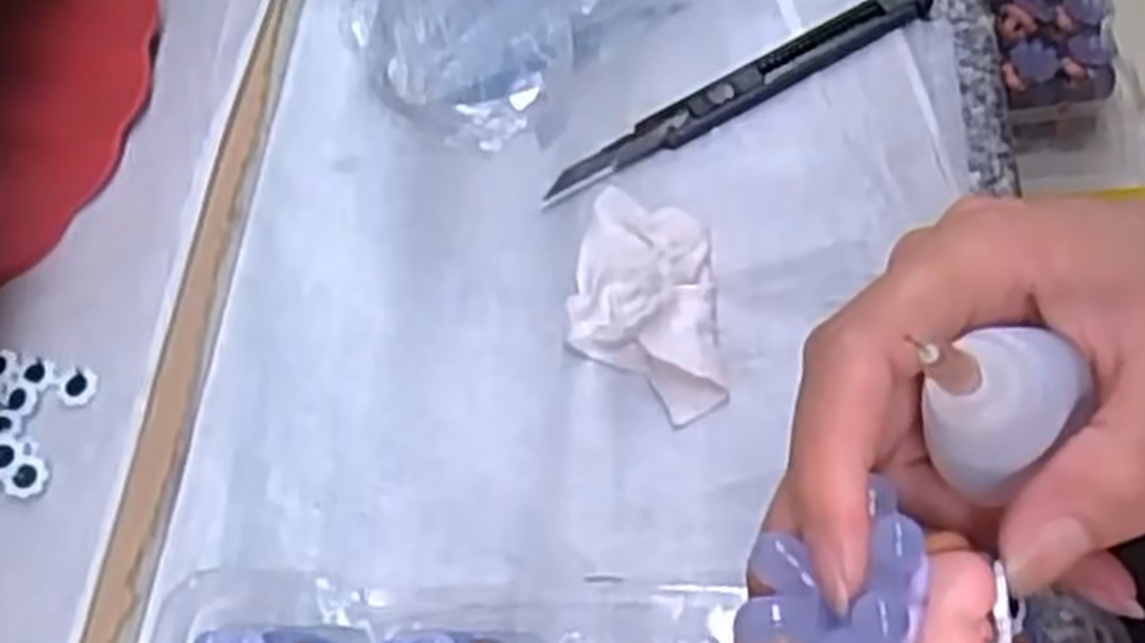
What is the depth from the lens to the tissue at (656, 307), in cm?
39.4
